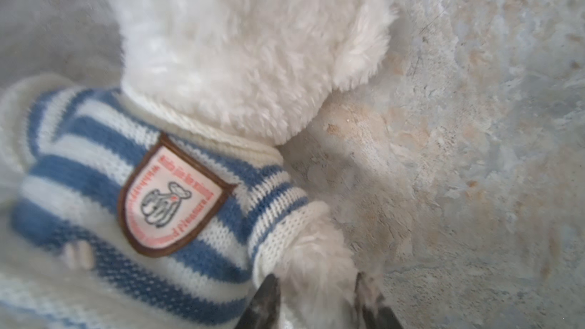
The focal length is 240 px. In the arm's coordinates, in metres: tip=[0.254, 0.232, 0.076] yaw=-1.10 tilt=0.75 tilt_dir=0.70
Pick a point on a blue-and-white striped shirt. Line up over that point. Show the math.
Blue-and-white striped shirt: pixel (94, 161)
Where the gripper would land: (330, 260)
Gap right in the picture: about -0.081 m
Gap up in the picture: about 0.046 m
Picture right, in the arm's axes = (cos(yaw), sin(yaw)) = (cos(-1.10), sin(-1.10)) = (0.454, -0.891)
Picture up, in the arm's axes = (-sin(yaw), cos(yaw)) = (0.891, 0.454)
Move = gap right * picture right + gap up * picture up = -0.081 * (0.454, -0.891) + 0.046 * (0.891, 0.454) = (0.004, 0.093) m
Goal = tip + move = (0.254, 0.232) + (0.004, 0.093) = (0.258, 0.325) m
Distance to move = sqrt(0.004^2 + 0.093^2) = 0.093 m
Lined up already (within 0.02 m)? 0.093 >= 0.02, so no
